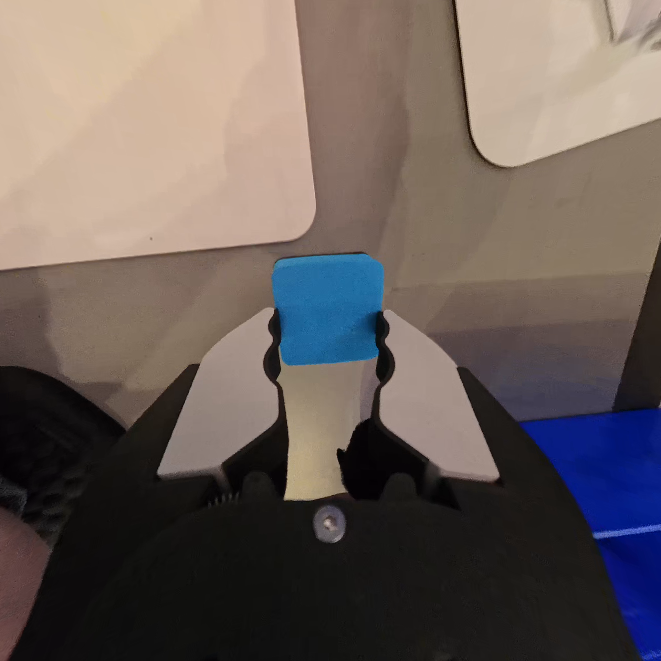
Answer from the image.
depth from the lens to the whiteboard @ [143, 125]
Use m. 0.149 meters.
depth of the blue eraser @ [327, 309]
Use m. 0.127 meters.
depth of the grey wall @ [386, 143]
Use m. 0.165 meters.
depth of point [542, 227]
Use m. 0.191 meters.
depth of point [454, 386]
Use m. 0.085 meters.
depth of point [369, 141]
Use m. 0.164 meters.
